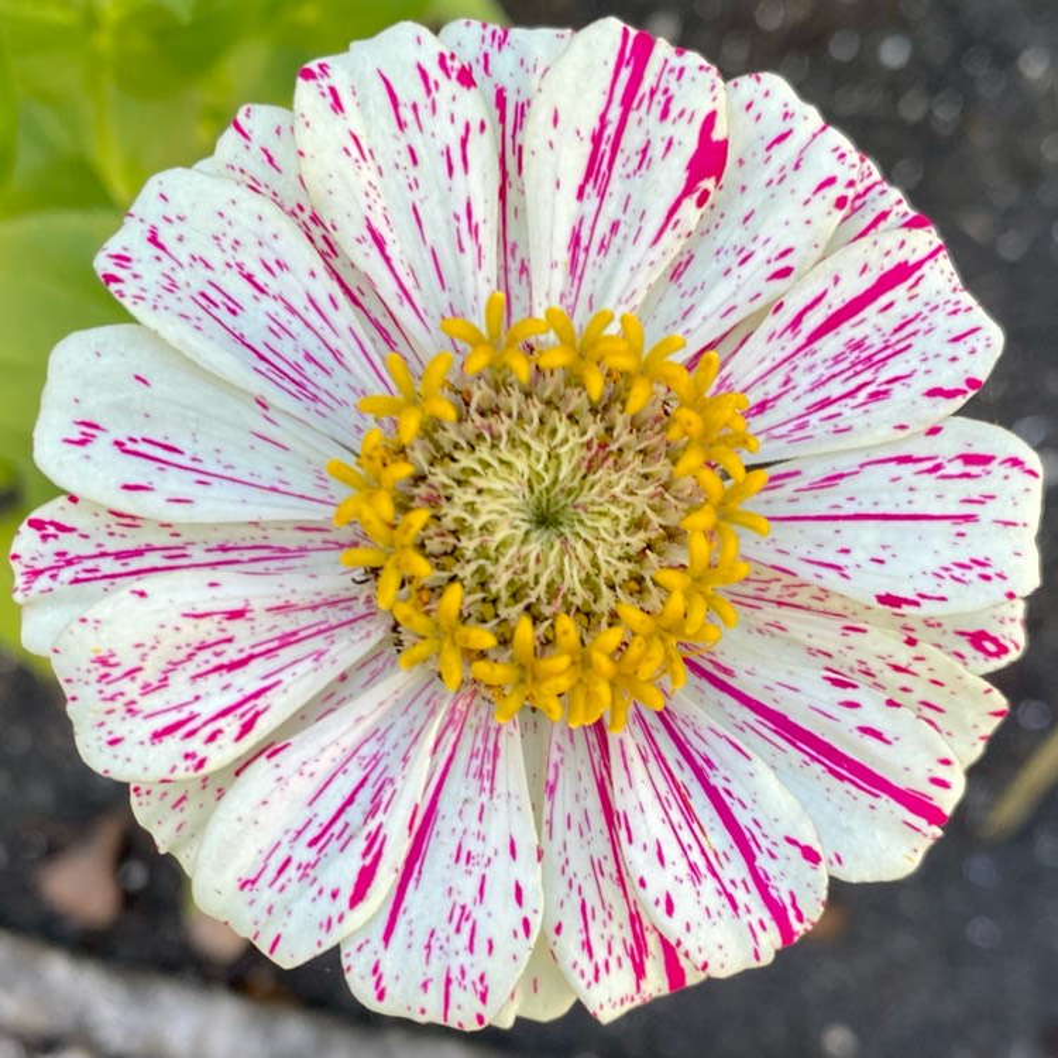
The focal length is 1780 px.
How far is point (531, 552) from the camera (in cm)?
12.2
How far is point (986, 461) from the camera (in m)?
0.119
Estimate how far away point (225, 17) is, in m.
0.139
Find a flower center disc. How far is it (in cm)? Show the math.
Position in the image: (553, 514)
Opposite edges: (397, 357), (684, 679)
Apparent size = √((684 - 397)² + (679 - 357)²) = 431 px
Actual size ≈ 3.0 cm
Distance from the camera = focal length × actual size / apparent size = 1780 × 3.0 / 431 = 12.4 cm
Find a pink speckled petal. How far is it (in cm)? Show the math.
Position in the image: (457, 886)
Opposite edges: (426, 1019), (488, 703)
Apparent size = √((488 - 426)² + (1019 - 703)²) = 322 px
Actual size ≈ 2.1 cm
Distance from the camera = focal length × actual size / apparent size = 1780 × 2.1 / 322 = 11.6 cm
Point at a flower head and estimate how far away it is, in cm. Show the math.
Position in the image: (528, 521)
Opposite edges: (126, 225), (937, 831)
Apparent size = √((937 - 126)² + (831 - 225)²) = 1012 px
Actual size ≈ 6.8 cm
Distance from the camera = focal length × actual size / apparent size = 1780 × 6.8 / 1012 = 12.0 cm
